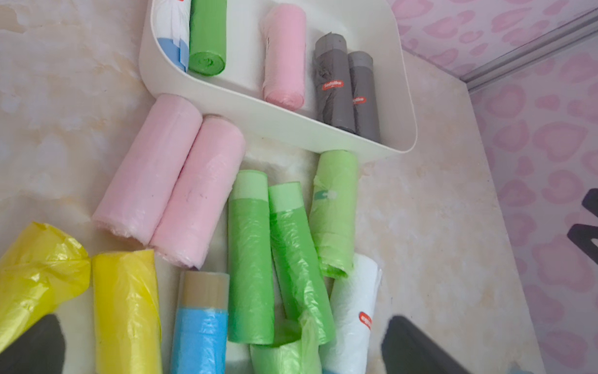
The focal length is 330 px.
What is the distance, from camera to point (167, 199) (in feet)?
0.853

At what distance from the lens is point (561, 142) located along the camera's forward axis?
0.743 meters

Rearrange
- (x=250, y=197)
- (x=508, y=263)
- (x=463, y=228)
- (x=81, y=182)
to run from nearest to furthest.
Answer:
(x=81, y=182), (x=250, y=197), (x=463, y=228), (x=508, y=263)

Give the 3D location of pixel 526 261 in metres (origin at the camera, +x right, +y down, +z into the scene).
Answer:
(0.414, 0.125, 0.763)

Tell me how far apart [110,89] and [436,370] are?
31.8cm

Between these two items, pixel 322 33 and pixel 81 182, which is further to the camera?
pixel 322 33

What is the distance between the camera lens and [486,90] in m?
0.842

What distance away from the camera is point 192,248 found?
0.263 metres

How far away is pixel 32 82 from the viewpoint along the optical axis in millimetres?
238

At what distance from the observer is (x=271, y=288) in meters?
0.312

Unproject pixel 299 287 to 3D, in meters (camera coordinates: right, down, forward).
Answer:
(-0.004, 0.089, 0.335)

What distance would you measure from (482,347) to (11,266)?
1.981 feet

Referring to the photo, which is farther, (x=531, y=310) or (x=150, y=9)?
(x=531, y=310)

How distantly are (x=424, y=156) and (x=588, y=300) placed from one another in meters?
0.353

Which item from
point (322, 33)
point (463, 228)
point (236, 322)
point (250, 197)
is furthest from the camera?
point (463, 228)

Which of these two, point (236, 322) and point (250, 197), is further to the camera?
point (250, 197)

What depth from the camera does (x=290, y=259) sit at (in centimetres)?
34.0

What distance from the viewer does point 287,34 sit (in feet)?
1.320

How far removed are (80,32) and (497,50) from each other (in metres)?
0.801

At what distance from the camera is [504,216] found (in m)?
0.793

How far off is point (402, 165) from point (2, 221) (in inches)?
20.69

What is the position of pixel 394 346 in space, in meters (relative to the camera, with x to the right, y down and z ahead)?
(0.024, 0.040, 0.104)

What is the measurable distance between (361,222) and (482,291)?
26.3 cm
